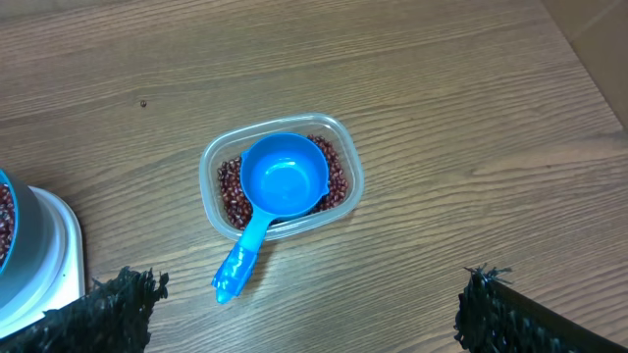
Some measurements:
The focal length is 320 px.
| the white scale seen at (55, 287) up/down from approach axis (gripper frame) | Down by 0.160 meters. |
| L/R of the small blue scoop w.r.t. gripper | Left. |
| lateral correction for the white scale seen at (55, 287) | Left by 0.254 meters. |
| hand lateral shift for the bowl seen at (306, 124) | Left by 0.007 meters. |
